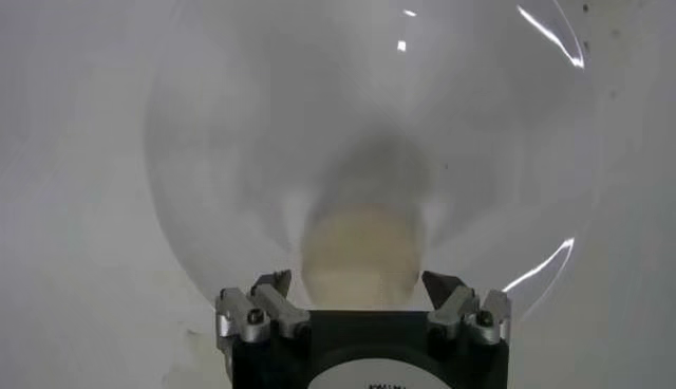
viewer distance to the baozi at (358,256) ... 25.5 cm.
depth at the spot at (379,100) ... 25.5 cm.
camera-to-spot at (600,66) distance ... 27.3 cm.
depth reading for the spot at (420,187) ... 26.0 cm.
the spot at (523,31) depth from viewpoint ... 25.6 cm.
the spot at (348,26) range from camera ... 24.8 cm.
